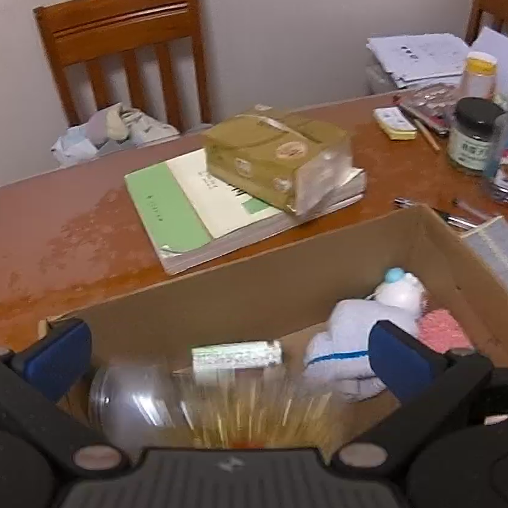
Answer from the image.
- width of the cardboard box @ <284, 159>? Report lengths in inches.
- 3.8in or so.
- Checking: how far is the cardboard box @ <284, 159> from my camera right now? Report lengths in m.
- 0.422m from the camera.
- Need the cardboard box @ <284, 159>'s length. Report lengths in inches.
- Around 6.0in long.
